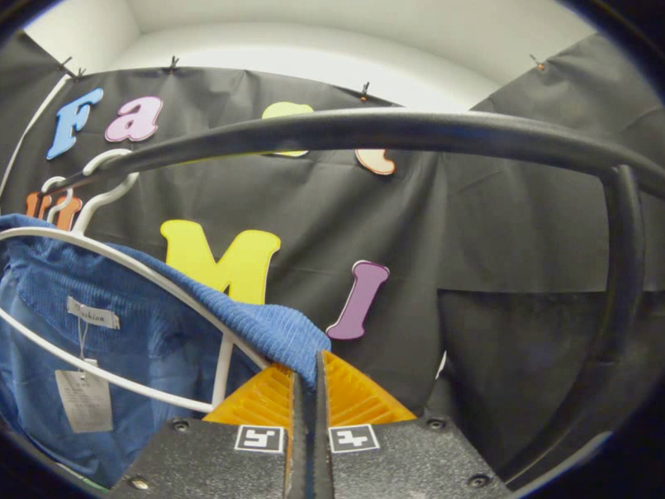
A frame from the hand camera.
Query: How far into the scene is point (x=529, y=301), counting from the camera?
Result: Point (x=529, y=301) sits about 514 mm away.
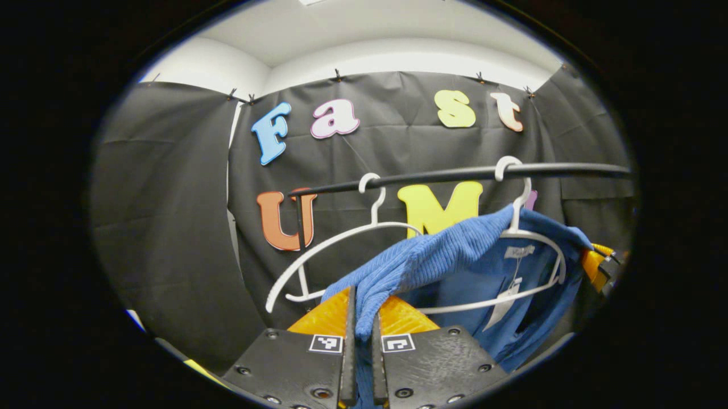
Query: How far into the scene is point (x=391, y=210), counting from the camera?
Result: Point (x=391, y=210) sits about 646 mm away.
